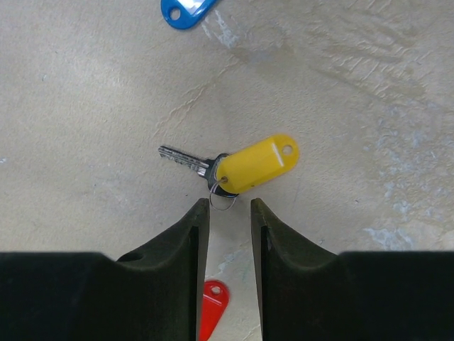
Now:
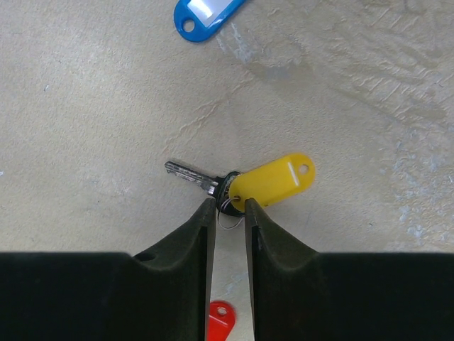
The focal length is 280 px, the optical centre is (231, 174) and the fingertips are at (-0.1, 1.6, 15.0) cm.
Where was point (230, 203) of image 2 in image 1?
[219, 185]
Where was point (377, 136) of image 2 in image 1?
[359, 114]
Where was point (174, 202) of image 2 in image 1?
[167, 184]
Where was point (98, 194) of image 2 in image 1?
[94, 178]
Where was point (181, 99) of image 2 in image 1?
[171, 84]
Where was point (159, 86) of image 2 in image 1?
[149, 72]
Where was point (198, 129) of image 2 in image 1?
[188, 112]
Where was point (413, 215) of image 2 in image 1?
[398, 191]
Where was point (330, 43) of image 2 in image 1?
[310, 26]
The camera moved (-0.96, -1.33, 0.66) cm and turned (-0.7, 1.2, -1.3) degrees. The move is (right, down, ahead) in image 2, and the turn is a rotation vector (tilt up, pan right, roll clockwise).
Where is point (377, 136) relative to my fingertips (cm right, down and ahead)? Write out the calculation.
Same point in image 1: (359, 114)
Lens distortion: small
Without the rotation = (359, 114) rotated by (0.7, -1.2, 1.3) degrees = (354, 114)
Disparity in x = 354 - 377 = -23 px
Pixels from centre = 354 - 231 = 123 px
Depth = (focal length * move right - pixels from centre * move ahead) / disparity = (280 * (-0.96) - 123 * 0.66) / (-23) = (-268.8 - 81.18) / (-23) = -349.98 / (-23) = 15.2 cm
Right of the camera = (x - centre x) * depth / focal length = (377 - 231) * 15.2 / 280 = 7.9 cm
Down from the camera = (y - centre y) * depth / focal length = (136 - 174) * 15.2 / 280 = -2.1 cm
Offset = (right, down, depth) - fingertips = (7.9, -2.1, 15.2) - (-0.1, 1.6, 15.0) = (8.0, -3.7, 0.2) cm
Between the fingers? no
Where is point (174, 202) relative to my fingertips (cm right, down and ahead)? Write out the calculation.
Same point in image 1: (167, 184)
Lens distortion: small
Without the rotation = (167, 184) rotated by (0.7, -1.2, 1.3) degrees = (161, 179)
Disparity in y = 179 - 202 = -23 px
Pixels from centre = 179 - 174 = 5 px
Depth = (focal length * move down - pixels from centre * move ahead) / disparity = (280 * (-1.33) - 5 * 0.66) / (-23) = (-372.4 - 3.3) / (-23) = -375.7 / (-23) = 16.3 cm
Right of the camera = (x - centre x) * depth / focal length = (174 - 231) * 16.3 / 280 = -3.3 cm
Down from the camera = (y - centre y) * depth / focal length = (202 - 174) * 16.3 / 280 = 1.6 cm
Offset = (right, down, depth) - fingertips = (-3.3, 1.6, 16.3) - (-0.1, 1.6, 15.0) = (-3.2, 0.0, 1.3) cm
Between the fingers? maybe
